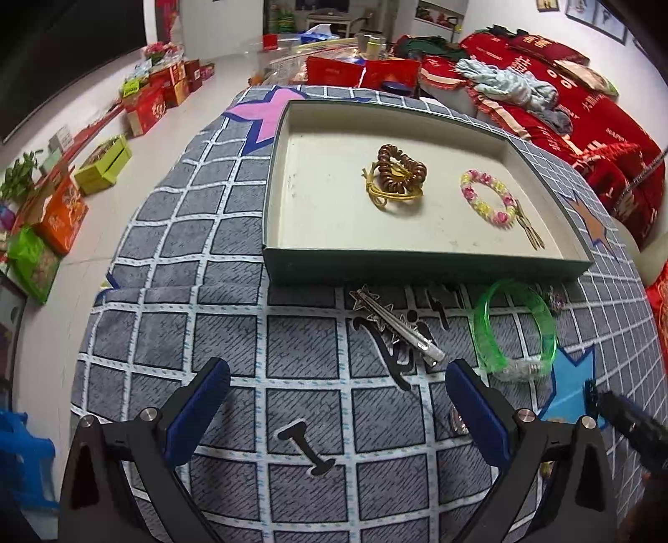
Prompt: Which is farther away in this picture, the shallow tray at (x=426, y=267) or the gold clip at (x=530, y=234)?
Response: the gold clip

Prompt: Between the silver star hair clip at (x=395, y=324) and the spot at pixel (x=492, y=416), what's closest to the camera?
Response: the spot at pixel (x=492, y=416)

Prompt: What's the length of the vector from the shallow tray at (x=426, y=267) to the gold clip at (x=530, y=234)? No need to be exact.
Response: about 6 inches

